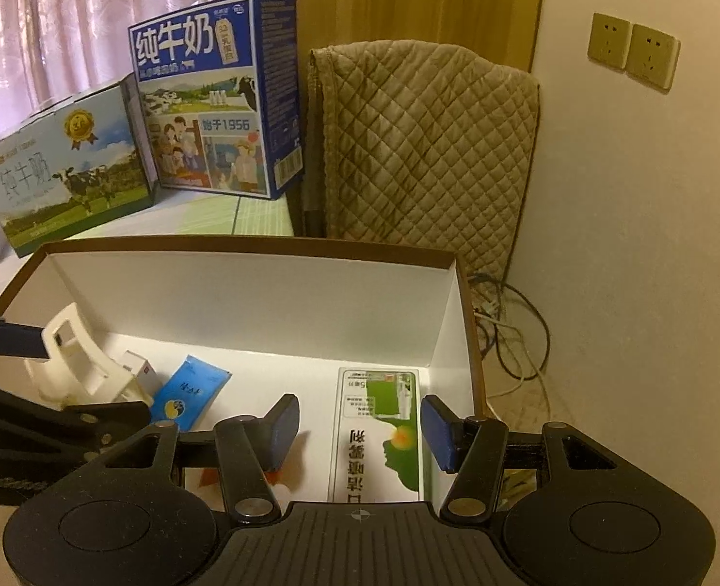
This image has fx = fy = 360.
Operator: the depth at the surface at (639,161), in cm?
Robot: 38.8 cm
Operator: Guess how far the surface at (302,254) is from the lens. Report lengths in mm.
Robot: 218 mm
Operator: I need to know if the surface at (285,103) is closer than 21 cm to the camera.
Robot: no
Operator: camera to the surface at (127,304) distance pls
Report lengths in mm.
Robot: 268 mm
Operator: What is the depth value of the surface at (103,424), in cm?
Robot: 11.1 cm
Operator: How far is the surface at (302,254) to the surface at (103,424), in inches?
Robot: 5.8 in
